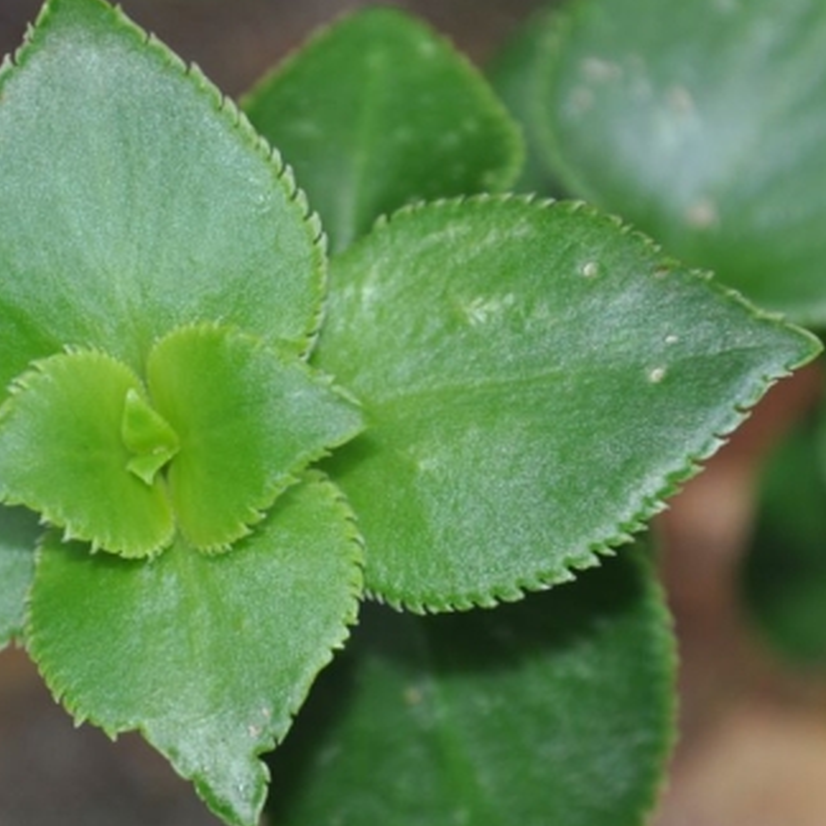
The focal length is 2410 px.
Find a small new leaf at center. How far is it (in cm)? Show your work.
Location: (75, 455)
Endpoints: (8, 398), (172, 539)
Apparent span = √((172 − 8)² + (539 − 398)²) = 216 px
Actual span ≈ 1.6 cm
Depth = focal length × actual span ÷ apparent span = 2410 × 1.6 ÷ 216 = 17.9 cm
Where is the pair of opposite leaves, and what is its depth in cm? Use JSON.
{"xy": [189, 302], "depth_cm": 18.1}
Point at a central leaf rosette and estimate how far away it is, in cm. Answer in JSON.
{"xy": [146, 388], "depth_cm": 18.4}
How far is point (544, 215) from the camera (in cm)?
17.7
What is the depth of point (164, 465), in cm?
18.5
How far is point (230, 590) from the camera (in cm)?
17.9
